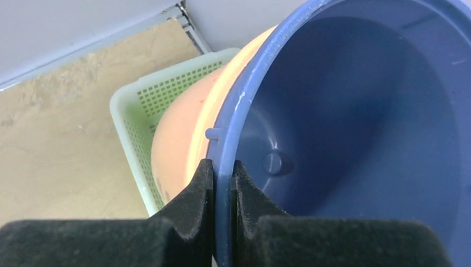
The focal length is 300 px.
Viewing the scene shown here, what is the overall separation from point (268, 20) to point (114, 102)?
27.8cm

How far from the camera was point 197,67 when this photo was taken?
1.752 ft

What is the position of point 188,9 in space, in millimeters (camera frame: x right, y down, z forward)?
(-112, -294, 709)

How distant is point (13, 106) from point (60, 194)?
20.7cm

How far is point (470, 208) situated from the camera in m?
0.203

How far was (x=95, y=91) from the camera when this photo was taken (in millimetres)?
604

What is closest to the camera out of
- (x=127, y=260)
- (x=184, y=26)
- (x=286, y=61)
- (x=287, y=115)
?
(x=127, y=260)

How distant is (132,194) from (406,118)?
0.477 metres

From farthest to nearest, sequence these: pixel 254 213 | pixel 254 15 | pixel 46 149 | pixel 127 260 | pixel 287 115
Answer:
pixel 46 149, pixel 254 15, pixel 287 115, pixel 254 213, pixel 127 260

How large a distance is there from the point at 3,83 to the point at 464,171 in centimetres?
73.7

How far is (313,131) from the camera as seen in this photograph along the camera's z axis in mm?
236

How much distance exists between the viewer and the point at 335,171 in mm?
235

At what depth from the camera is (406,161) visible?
219mm

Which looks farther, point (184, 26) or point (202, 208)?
point (184, 26)

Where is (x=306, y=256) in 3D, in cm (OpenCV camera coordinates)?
(0.7, 1.3, 3.2)

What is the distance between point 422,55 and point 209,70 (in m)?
0.397

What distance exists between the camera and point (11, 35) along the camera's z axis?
0.518 metres

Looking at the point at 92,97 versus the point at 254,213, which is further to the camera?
the point at 92,97

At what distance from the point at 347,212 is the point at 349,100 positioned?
0.084 metres

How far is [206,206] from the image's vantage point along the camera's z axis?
87mm

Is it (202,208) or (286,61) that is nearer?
(202,208)

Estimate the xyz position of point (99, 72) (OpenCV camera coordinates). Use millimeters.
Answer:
(-285, -128, 618)

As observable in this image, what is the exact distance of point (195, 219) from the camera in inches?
2.97
